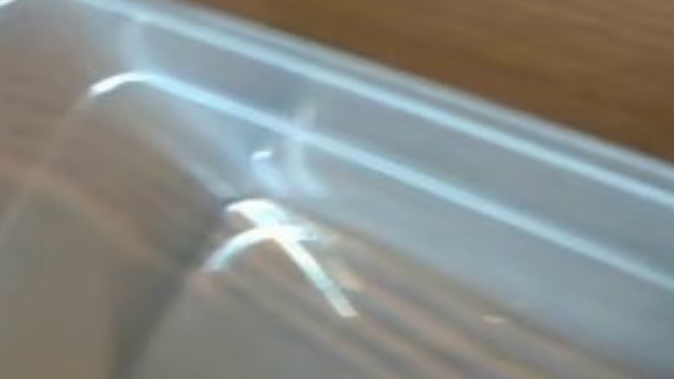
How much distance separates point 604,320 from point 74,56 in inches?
5.77

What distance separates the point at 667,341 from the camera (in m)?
0.196

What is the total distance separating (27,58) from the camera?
0.217 m

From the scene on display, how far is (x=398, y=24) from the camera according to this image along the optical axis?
11.29 inches

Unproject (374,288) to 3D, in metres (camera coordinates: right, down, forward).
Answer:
(0.012, 0.029, 0.246)

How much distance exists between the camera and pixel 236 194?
274 millimetres

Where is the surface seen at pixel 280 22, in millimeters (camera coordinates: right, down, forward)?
(-19, -58, 309)

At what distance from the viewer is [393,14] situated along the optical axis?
290 millimetres

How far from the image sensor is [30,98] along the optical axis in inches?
8.81

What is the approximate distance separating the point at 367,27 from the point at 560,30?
6.6 cm

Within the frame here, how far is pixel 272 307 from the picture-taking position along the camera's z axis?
0.840 feet

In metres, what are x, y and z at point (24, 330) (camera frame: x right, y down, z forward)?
(-0.087, 0.040, 0.242)

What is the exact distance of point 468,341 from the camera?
0.744ft

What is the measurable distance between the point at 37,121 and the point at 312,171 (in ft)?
0.238

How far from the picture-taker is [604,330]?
0.209m

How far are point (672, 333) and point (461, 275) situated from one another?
0.062 meters

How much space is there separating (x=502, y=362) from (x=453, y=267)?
31mm
